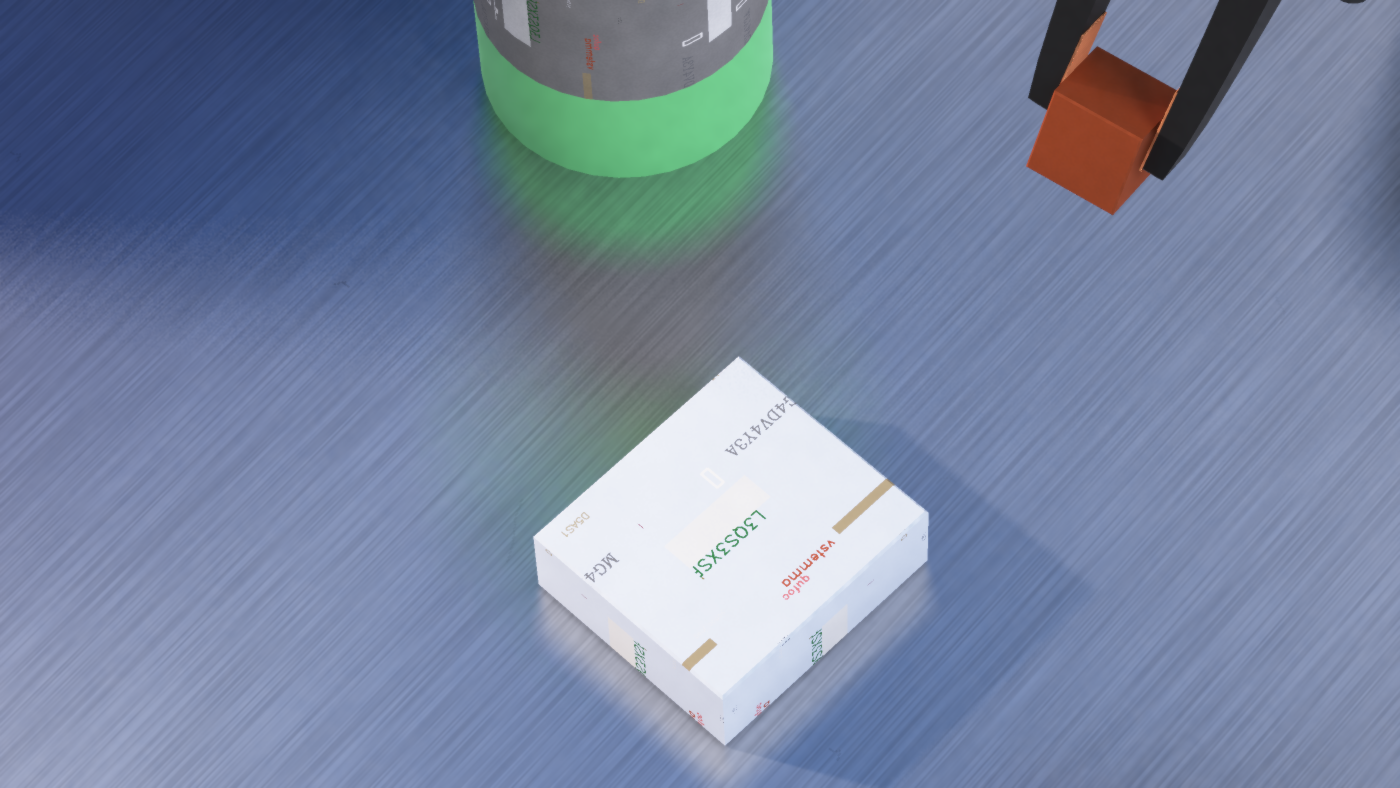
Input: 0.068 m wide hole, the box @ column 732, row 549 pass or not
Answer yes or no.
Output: no
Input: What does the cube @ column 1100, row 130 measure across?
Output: 0.03 m
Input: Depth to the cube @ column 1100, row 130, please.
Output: 1.23 m
